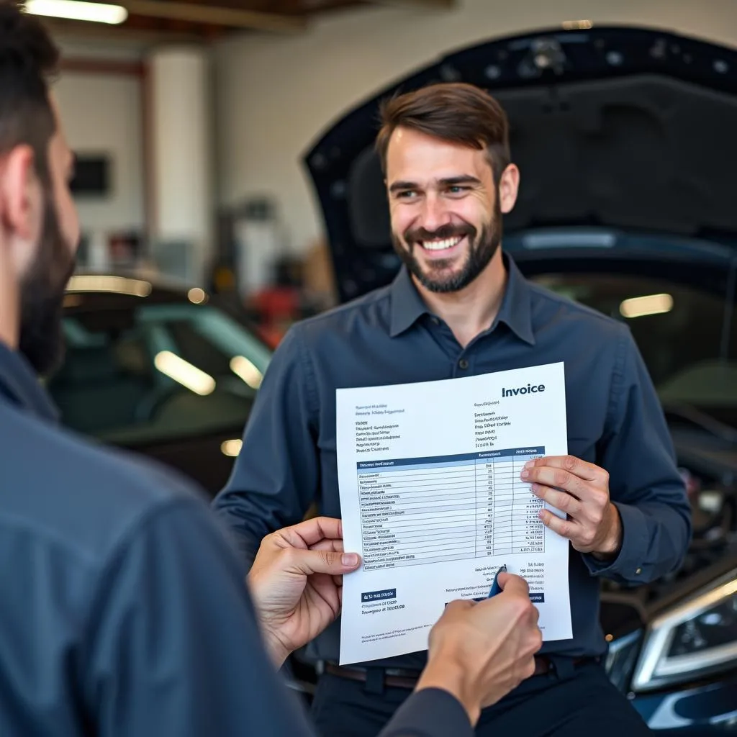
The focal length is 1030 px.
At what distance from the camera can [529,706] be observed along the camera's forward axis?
1750 millimetres

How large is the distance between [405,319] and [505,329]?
186 mm

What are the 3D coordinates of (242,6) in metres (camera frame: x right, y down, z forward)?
(-1.53, -4.39, 12.53)

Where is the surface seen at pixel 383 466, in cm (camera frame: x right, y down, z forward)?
(2, 15, 155)

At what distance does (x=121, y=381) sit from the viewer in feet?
11.1

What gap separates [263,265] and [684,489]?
1269 centimetres

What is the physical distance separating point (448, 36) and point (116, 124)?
6.23 metres

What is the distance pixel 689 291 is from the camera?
10.8ft

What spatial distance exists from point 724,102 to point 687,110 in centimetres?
12

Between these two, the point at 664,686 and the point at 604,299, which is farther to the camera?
the point at 604,299

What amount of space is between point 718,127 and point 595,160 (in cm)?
38

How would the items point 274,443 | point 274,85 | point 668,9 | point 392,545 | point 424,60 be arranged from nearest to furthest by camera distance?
1. point 392,545
2. point 274,443
3. point 668,9
4. point 424,60
5. point 274,85

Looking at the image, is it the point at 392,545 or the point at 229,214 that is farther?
the point at 229,214

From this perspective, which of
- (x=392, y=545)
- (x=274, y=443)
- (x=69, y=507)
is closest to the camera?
(x=69, y=507)

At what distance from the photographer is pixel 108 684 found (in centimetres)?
73

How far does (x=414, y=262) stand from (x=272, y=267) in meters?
12.5

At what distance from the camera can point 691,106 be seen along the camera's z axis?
2.23 m

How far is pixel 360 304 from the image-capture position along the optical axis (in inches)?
79.3

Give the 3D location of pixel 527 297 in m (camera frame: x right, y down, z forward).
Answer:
(0.30, -0.13, 1.95)

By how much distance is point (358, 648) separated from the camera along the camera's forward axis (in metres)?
1.57

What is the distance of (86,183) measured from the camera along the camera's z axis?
51.3 ft

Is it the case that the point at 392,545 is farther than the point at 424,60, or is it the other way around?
the point at 424,60

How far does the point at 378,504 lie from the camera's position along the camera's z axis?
1542 millimetres
